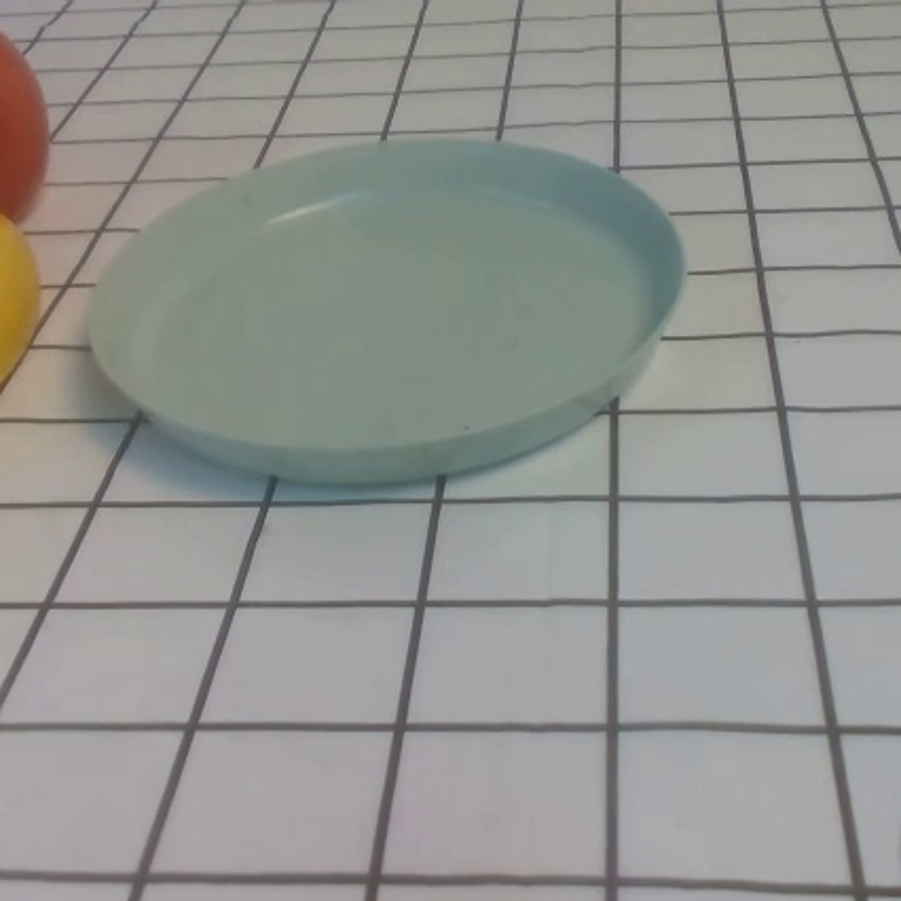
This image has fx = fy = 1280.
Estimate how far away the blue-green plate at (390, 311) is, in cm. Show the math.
True size ≈ 18.2 cm
Edges: (98, 360), (682, 263)
Size in pixels = sqrt((682 - 98)^2 + (360 - 263)^2) = 592 px
Distance = focal length * true size / size in pixels = 1280 * 18.2 / 592 = 39.4 cm
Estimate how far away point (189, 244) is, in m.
0.442
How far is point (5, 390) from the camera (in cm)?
40.1
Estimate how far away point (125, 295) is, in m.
0.414
